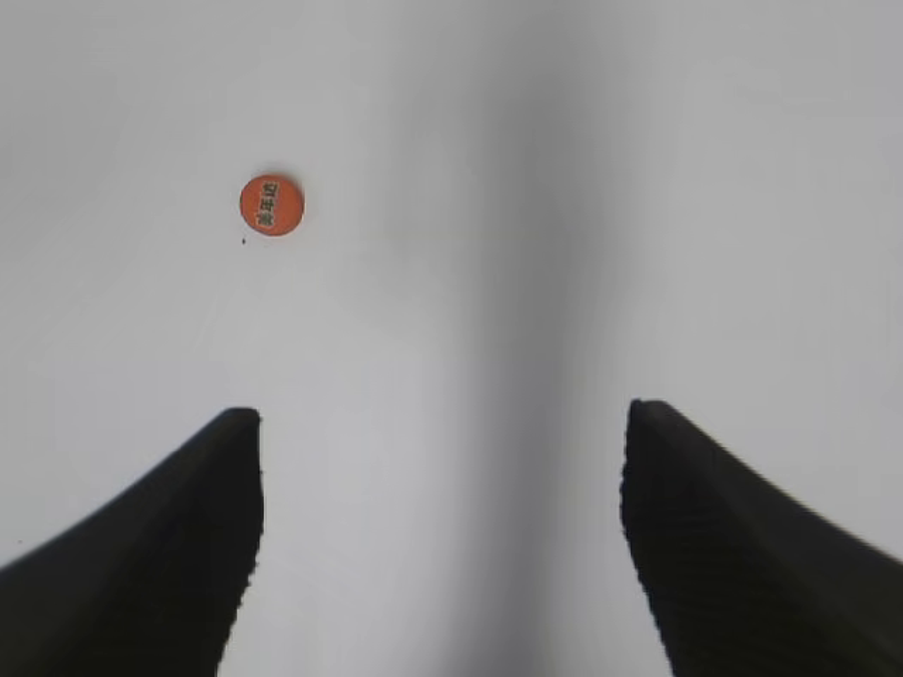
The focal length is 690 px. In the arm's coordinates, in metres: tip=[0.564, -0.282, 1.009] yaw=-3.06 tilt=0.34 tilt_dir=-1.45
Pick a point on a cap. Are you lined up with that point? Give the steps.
Cap: pixel (271, 205)
Going straight down, the gripper lands at: (446, 325)
Offset right in the picture ≈ -0.082 m
Offset up in the picture ≈ 0.059 m
Picture right, in the arm's axes = (cos(yaw), sin(yaw)) = (cos(-3.06), sin(-3.06)) = (-0.997, -0.082)
Picture up, in the arm's axes = (-sin(yaw), cos(yaw)) = (0.082, -0.997)
Move = offset right × picture right + offset up × picture up = -0.082 × (-0.997, -0.082) + 0.059 × (0.082, -0.997) = (0.087, -0.052) m
Goal = tip + move = (0.564, -0.282) + (0.087, -0.052) = (0.651, -0.334) m
Distance to move = √(0.087² + (-0.052)²) = 0.101 m
Lined up (within 0.02 m)? 0.101 ≥ 0.02, so no
